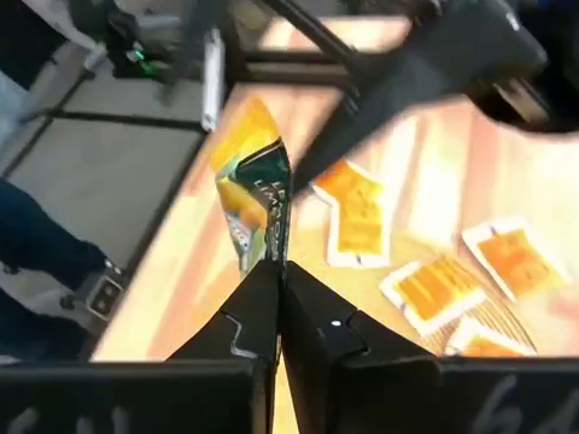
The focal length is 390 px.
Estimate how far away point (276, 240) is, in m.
0.112
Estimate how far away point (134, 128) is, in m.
2.066
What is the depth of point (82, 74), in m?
2.522
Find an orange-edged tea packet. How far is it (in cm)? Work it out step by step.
Location: (432, 288)
Edges: (402, 310), (464, 268)
Apparent size = √((464 - 402)² + (310 - 268)²) = 75 px
True size ≈ 8.2 cm
Distance = focal length × true size / apparent size = 390 × 8.2 / 75 = 42.6 cm
